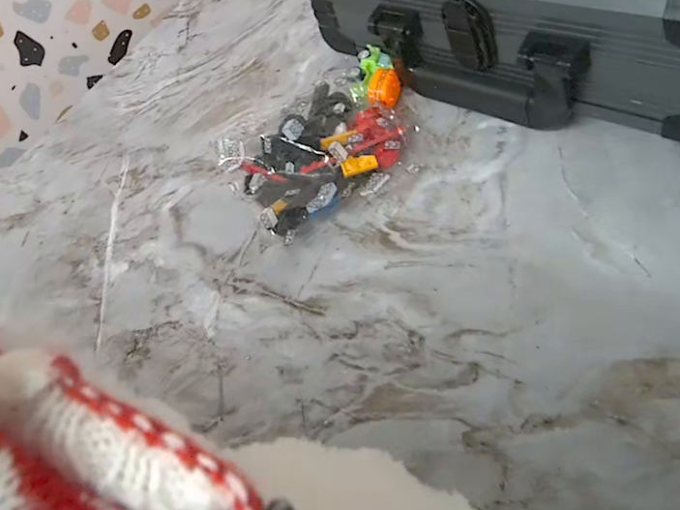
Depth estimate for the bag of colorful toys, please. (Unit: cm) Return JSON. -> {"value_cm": 46}
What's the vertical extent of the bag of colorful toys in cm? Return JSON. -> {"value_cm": 4}
